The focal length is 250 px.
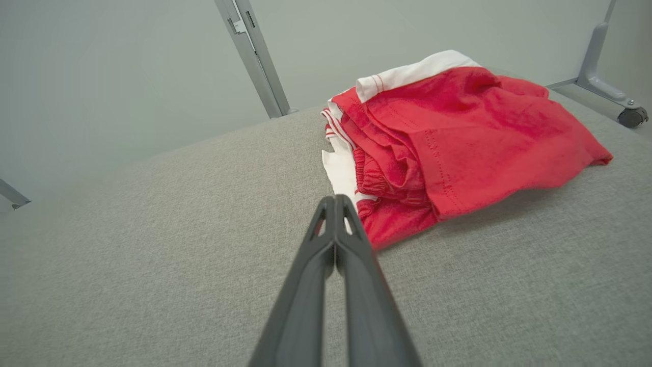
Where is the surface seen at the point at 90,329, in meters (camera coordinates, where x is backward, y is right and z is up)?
(-0.203, -0.202, -0.127)

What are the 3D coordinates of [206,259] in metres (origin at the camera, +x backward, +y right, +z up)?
(-0.219, -0.105, -0.069)

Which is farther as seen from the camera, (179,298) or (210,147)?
(210,147)

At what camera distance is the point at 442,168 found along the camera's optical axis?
16.5cm

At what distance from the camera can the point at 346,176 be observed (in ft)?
0.75

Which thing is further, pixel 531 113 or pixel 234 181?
pixel 234 181

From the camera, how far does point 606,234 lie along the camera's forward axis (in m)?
0.15

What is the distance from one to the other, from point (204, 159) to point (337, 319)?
0.30 m

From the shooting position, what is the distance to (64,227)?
0.34 meters

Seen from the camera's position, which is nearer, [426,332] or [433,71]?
[426,332]

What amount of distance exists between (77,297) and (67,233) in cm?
14.8

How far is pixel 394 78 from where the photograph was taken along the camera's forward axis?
202mm

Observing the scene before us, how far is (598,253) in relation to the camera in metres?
0.14

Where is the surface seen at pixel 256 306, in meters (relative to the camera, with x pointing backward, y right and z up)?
(-0.178, -0.049, -0.089)

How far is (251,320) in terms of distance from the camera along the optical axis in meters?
0.17

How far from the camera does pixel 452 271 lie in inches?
6.30

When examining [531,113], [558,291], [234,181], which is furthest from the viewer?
[234,181]

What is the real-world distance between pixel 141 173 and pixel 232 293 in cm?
31.7

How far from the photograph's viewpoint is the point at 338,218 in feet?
0.28

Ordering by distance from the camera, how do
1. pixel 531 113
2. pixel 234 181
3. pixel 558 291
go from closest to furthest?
pixel 558 291
pixel 531 113
pixel 234 181

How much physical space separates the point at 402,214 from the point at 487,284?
0.213ft

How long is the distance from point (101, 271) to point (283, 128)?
0.869ft

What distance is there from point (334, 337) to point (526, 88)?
271 mm
